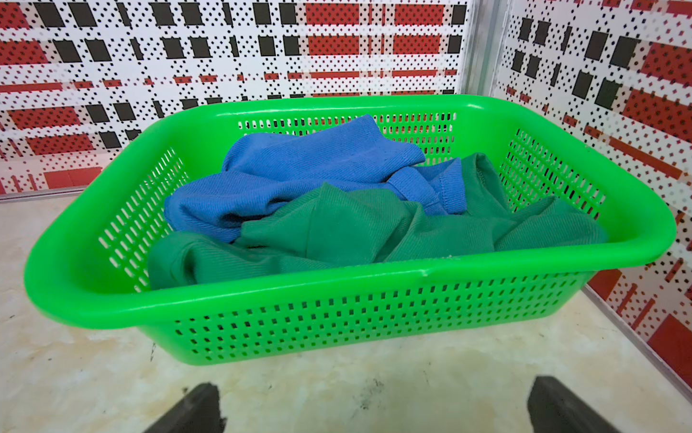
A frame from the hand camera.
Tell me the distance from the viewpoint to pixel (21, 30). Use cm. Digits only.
37.8
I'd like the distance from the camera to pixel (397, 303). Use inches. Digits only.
7.5
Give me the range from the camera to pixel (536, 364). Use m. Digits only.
0.213
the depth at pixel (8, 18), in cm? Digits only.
37.1
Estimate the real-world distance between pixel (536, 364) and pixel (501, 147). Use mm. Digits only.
215
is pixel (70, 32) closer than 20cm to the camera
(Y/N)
N
